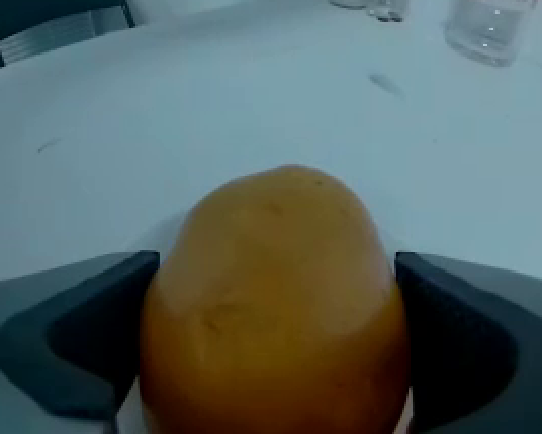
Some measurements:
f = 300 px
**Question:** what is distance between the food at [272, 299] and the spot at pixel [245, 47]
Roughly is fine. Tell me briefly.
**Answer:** 30 cm or so.

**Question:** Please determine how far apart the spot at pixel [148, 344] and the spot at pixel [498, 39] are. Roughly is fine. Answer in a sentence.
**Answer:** That's roughly 43 cm.

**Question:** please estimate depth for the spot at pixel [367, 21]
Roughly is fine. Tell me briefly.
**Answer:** 36 cm or so.

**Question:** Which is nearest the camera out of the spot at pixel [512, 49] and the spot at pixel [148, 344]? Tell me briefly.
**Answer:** Going with the spot at pixel [148, 344].

